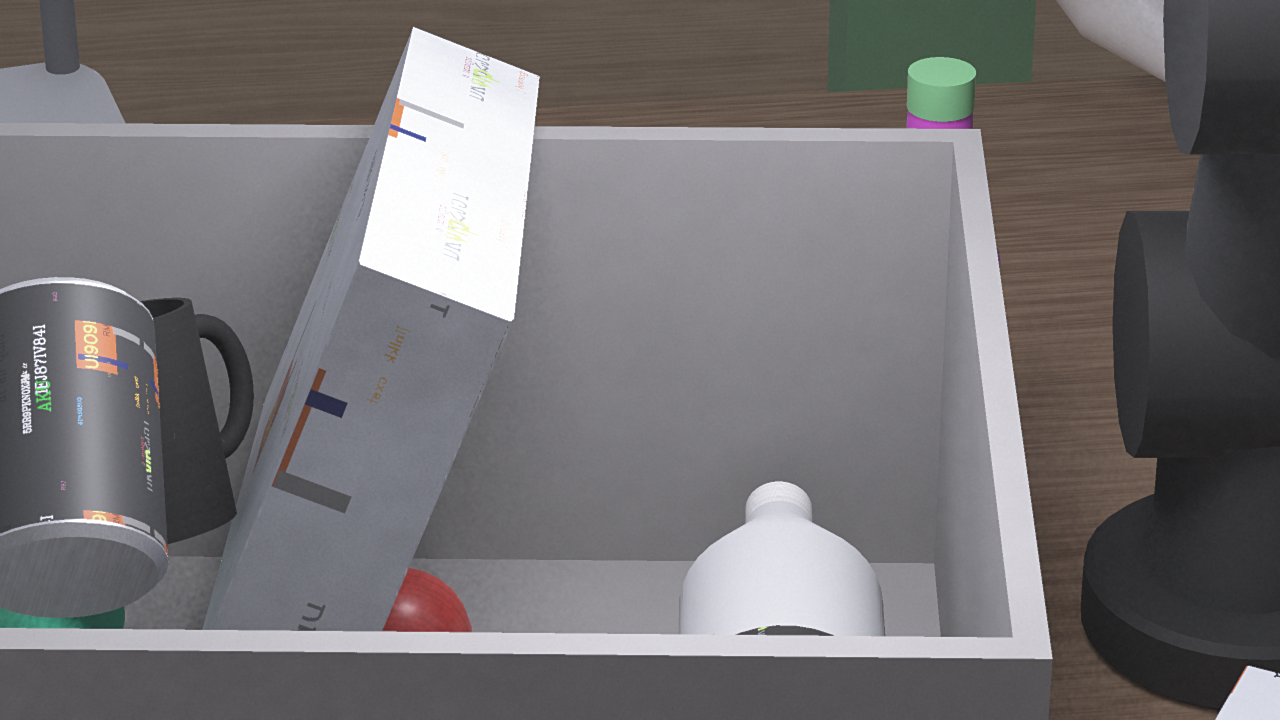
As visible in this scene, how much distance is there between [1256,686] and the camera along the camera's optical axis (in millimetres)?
1407

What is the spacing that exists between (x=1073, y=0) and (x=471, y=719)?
896 millimetres

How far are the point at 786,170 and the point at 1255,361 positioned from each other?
21.9 centimetres

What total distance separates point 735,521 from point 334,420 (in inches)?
15.58

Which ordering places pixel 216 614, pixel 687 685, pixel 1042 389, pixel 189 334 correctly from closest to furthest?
pixel 687 685
pixel 216 614
pixel 189 334
pixel 1042 389

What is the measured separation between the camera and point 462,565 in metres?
1.646

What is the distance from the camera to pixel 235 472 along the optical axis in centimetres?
162.9

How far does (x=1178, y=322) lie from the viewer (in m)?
1.476

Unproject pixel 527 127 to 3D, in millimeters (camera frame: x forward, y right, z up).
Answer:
(1466, -46, 95)

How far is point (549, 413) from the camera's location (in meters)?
1.610

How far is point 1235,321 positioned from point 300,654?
1.508ft

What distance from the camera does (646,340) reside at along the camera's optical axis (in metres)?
1.590

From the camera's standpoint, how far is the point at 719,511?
163.4cm

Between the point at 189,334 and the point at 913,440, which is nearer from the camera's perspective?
the point at 189,334

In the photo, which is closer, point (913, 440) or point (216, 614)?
point (216, 614)

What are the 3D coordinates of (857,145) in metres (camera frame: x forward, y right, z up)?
(1.539, 0.094, 0.092)

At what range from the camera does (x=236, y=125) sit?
1.553m

